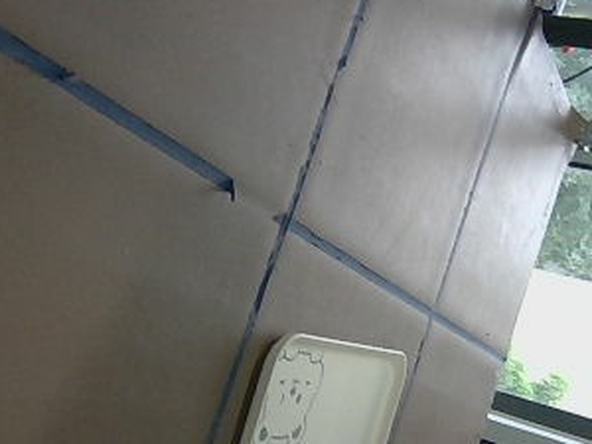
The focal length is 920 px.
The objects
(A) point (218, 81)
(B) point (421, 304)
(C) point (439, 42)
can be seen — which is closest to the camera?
(A) point (218, 81)

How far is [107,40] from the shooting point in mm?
504

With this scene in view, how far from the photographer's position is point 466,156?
1040mm

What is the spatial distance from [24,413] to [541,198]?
1016 mm

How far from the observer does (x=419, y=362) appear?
1054 mm

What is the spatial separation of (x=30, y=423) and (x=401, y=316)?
0.532 meters

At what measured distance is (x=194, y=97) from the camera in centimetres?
58.0

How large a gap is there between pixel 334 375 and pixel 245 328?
186mm

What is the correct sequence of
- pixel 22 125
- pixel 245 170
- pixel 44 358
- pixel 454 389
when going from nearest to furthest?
pixel 22 125, pixel 44 358, pixel 245 170, pixel 454 389

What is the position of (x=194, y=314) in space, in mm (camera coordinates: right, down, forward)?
(-69, 64, 631)

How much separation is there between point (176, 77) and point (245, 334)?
8.76 inches

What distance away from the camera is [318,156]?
2.416ft

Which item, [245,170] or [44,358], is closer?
[44,358]

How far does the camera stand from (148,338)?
1.941 ft

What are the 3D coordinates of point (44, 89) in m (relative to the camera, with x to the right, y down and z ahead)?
(-0.126, -0.066, 0.472)

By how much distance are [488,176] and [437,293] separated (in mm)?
174

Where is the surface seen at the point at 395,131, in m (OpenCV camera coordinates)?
(0.093, -0.084, 0.855)

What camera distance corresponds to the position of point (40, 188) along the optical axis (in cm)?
48.3

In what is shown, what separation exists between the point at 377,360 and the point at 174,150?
0.439 metres

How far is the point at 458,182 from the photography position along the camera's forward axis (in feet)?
3.408

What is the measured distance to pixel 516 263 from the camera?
4.367 feet

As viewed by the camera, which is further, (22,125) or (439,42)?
(439,42)

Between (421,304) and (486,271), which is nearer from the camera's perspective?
(421,304)
